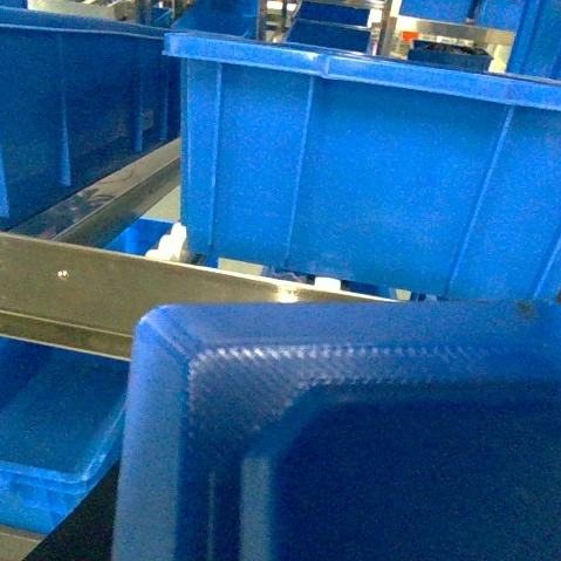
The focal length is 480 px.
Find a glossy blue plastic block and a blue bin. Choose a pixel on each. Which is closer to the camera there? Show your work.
Glossy blue plastic block: pixel (336, 431), depth ≈ 5.6 cm
Blue bin: pixel (479, 209), depth ≈ 35.1 cm
Comparison: 5.6 < 35.1
Closer to the camera: glossy blue plastic block
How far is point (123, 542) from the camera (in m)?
0.066
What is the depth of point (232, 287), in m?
0.342
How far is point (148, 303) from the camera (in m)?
0.360
